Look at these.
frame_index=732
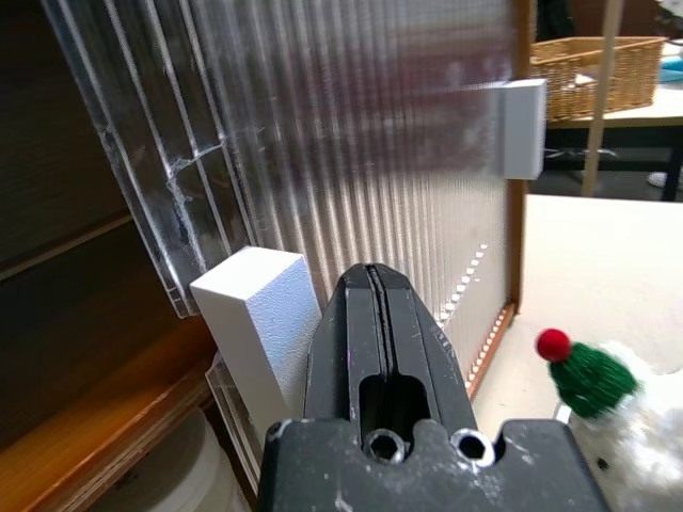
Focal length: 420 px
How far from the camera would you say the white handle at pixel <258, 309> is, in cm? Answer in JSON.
{"value_cm": 7.5}
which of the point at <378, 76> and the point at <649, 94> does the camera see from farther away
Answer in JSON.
{"value": "point at <649, 94>"}
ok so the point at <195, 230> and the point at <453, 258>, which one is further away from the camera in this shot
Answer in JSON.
{"value": "point at <453, 258>"}
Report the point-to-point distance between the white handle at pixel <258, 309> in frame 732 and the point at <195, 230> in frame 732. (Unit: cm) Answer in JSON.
{"value_cm": 2.8}
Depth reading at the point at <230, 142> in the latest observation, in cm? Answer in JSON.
{"value_cm": 9.4}
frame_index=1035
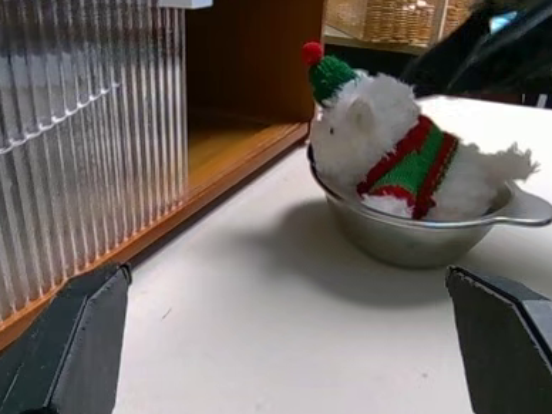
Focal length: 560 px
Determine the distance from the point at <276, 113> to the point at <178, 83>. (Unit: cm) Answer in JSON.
{"value_cm": 21.4}
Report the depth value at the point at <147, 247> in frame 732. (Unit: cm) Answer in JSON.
{"value_cm": 8.5}
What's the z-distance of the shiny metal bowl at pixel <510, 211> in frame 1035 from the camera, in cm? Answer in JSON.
{"value_cm": 30.4}
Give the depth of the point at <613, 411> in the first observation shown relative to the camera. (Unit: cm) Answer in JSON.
{"value_cm": 15.7}
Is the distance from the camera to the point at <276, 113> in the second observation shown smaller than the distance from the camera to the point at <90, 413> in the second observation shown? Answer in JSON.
{"value": false}
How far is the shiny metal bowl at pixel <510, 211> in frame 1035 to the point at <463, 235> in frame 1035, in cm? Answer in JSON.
{"value_cm": 2.9}
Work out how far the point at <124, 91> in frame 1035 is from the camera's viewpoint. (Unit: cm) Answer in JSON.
{"value_cm": 27.1}
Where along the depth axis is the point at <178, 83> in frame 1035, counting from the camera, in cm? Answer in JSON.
{"value_cm": 31.4}
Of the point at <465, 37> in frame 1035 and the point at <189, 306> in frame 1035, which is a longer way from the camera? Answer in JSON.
{"value": "point at <465, 37> in frame 1035"}
